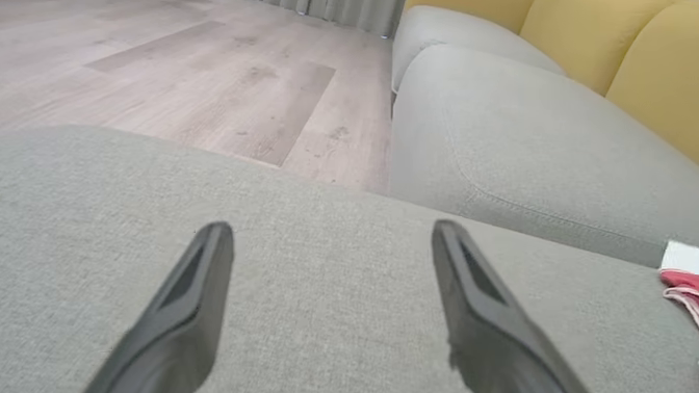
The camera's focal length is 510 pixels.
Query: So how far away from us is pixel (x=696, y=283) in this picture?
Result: 41.7 centimeters
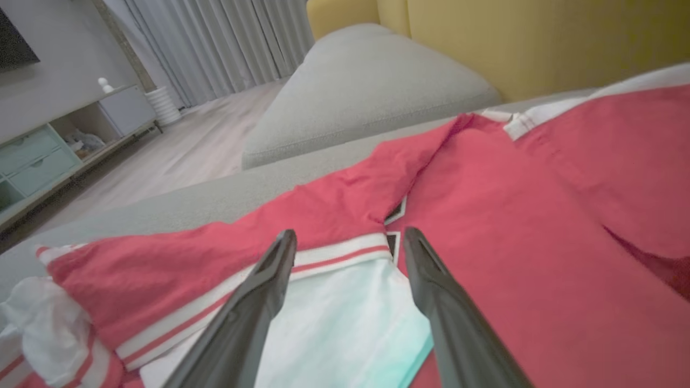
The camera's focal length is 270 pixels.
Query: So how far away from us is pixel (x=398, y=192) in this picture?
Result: 18.7 centimeters
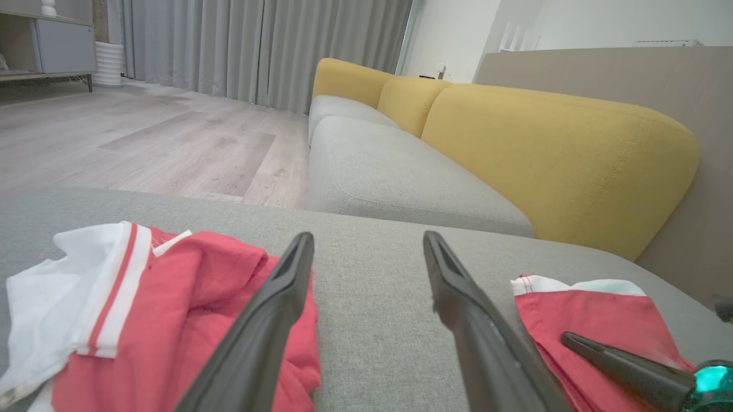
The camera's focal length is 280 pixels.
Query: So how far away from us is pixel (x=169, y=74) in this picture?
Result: 296.8 centimeters
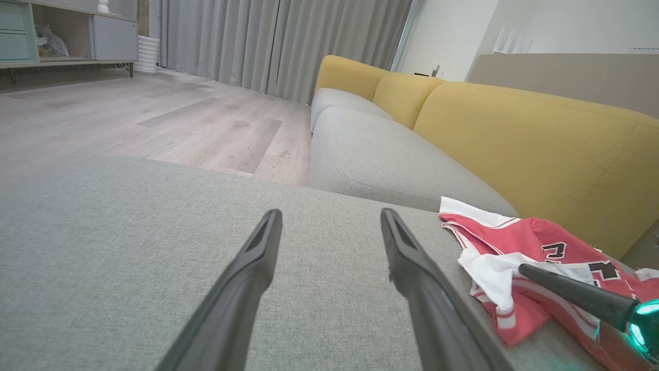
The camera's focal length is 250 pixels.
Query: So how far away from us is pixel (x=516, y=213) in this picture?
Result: 71.5 centimeters
